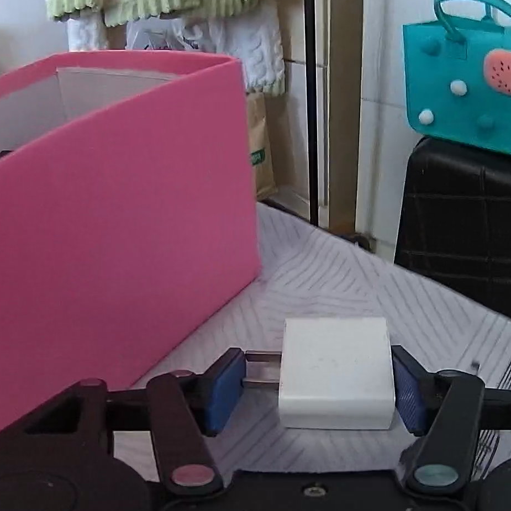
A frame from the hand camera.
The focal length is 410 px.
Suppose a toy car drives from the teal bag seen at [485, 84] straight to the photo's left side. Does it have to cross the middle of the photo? Yes
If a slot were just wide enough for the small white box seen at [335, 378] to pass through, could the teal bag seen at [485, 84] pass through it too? No
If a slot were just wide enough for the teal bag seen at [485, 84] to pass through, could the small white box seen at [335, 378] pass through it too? Yes
